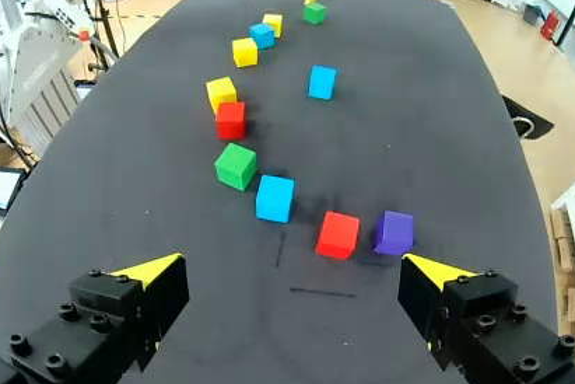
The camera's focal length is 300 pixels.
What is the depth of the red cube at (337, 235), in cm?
25.4
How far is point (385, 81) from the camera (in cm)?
41.8
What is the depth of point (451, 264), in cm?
25.3
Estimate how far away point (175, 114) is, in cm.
34.8
